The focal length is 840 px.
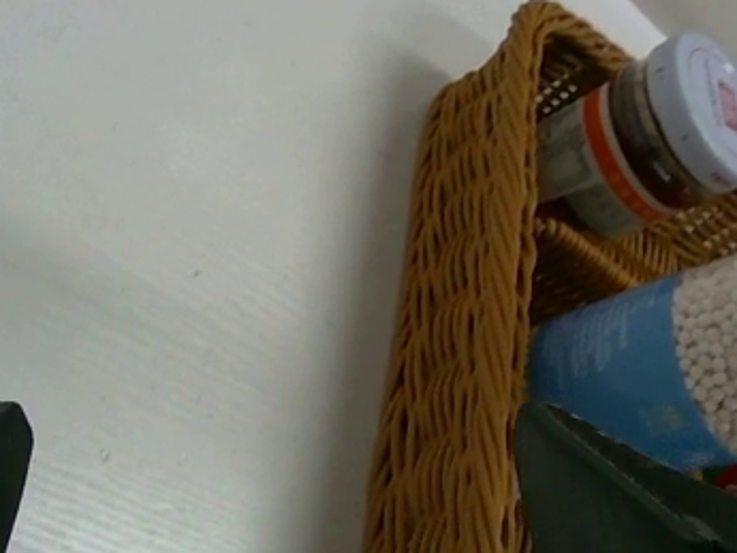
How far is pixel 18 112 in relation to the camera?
24.5 cm

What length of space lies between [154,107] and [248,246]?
2.22 inches

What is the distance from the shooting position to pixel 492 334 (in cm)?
25.4

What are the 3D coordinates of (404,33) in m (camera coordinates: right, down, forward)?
(0.016, -0.111, 0.393)

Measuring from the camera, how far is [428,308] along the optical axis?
30.0cm

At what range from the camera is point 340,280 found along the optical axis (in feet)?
1.00

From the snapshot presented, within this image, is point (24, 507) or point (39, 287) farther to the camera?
point (39, 287)

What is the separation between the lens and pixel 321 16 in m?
0.36

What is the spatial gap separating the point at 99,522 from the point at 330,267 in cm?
12.8

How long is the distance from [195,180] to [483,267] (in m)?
0.10

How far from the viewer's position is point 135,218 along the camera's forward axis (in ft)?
0.85

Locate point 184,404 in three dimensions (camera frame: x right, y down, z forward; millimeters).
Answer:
(-55, 38, 244)

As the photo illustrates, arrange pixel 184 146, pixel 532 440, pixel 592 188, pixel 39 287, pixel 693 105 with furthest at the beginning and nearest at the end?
pixel 592 188 > pixel 693 105 > pixel 184 146 > pixel 39 287 > pixel 532 440

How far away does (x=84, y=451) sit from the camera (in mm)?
218

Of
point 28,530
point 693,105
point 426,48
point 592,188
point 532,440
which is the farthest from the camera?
point 426,48

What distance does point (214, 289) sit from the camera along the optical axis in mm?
267

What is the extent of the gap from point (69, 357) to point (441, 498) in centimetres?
11.6

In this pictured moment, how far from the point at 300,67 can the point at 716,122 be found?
15.6cm

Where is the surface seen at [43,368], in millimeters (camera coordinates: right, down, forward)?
(-89, 25, 219)

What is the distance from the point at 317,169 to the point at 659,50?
132mm

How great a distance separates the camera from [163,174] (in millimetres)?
271

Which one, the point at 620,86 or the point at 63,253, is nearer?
the point at 63,253
